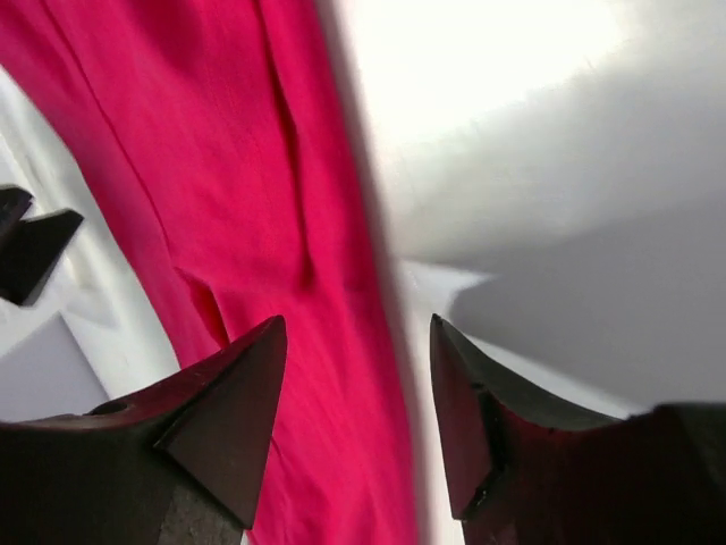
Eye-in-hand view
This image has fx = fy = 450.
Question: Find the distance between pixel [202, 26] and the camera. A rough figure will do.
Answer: 15cm

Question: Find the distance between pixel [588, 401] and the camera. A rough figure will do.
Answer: 12cm

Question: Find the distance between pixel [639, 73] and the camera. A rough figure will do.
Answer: 8cm

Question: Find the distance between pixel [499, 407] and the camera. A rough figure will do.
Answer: 7cm

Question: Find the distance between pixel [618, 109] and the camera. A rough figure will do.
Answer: 9cm

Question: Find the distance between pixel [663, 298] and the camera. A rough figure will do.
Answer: 10cm

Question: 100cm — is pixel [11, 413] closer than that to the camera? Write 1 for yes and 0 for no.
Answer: 1

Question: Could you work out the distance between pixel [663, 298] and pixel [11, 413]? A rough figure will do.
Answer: 80cm

